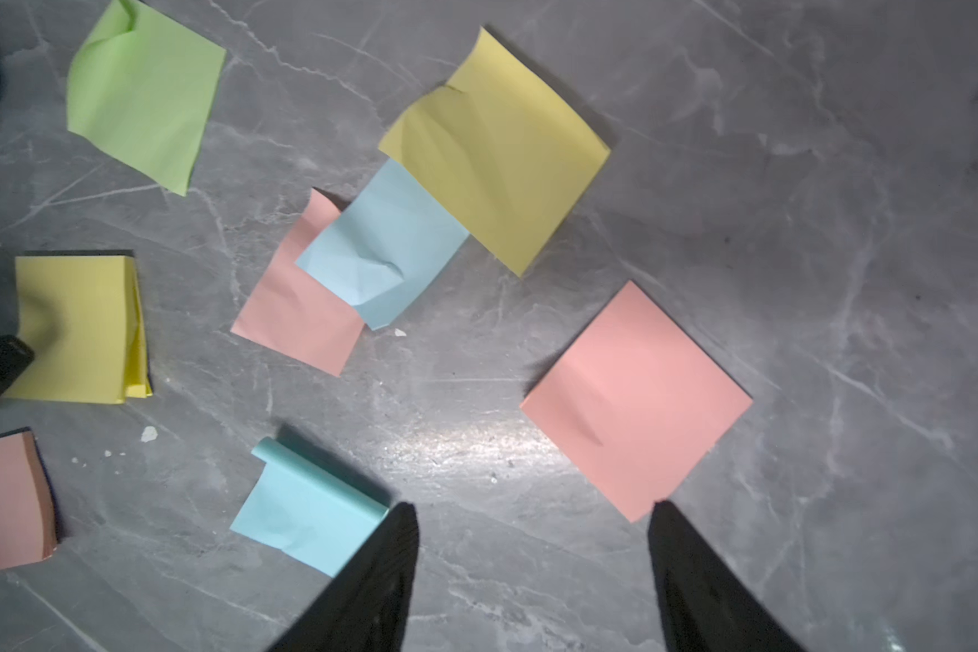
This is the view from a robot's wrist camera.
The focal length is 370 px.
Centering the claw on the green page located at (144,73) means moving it 0.201 m to the left and 0.104 m up.
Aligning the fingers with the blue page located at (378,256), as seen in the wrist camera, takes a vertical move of 0.029 m up.
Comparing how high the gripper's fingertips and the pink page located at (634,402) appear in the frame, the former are lower.
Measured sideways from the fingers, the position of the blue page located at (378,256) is 0.071 m to the left.
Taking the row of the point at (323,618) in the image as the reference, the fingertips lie above it.
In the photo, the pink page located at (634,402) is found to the right of the gripper.
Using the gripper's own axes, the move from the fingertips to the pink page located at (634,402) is 0.051 m to the right, 0.027 m down and 0.077 m forward.
